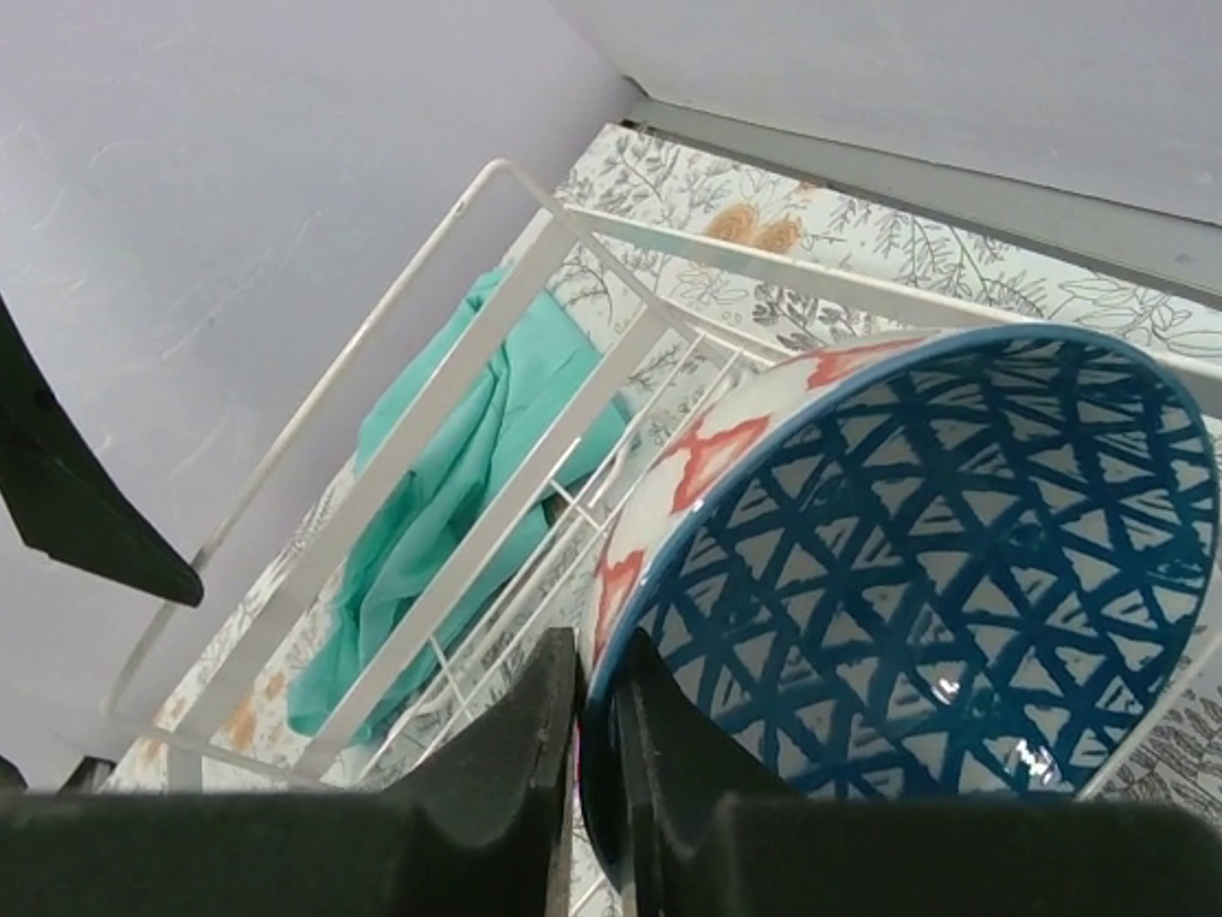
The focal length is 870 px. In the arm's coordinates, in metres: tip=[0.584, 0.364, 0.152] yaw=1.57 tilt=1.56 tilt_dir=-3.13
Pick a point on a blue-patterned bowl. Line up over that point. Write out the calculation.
Blue-patterned bowl: pixel (937, 571)
Spot straight below the gripper: (940, 846)
Error right in the picture ≈ 0.041 m
Error up in the picture ≈ 0.030 m
Picture right, in the arm's axes = (cos(yaw), sin(yaw)) = (cos(1.57), sin(1.57)) = (0.001, 1.000)
Picture up, in the arm's axes = (-sin(yaw), cos(yaw)) = (-1.000, 0.001)
Move = error right * picture right + error up * picture up = 0.041 * (0.001, 1.000) + 0.030 * (-1.000, 0.001) = (-0.030, 0.041) m
Target = tip + move = (0.584, 0.364) + (-0.030, 0.041) = (0.554, 0.405) m
Length of the move = sqrt((-0.030)^2 + 0.041^2) = 0.051 m
Lined up already (within 0.02 m)? 0.051 >= 0.02, so no
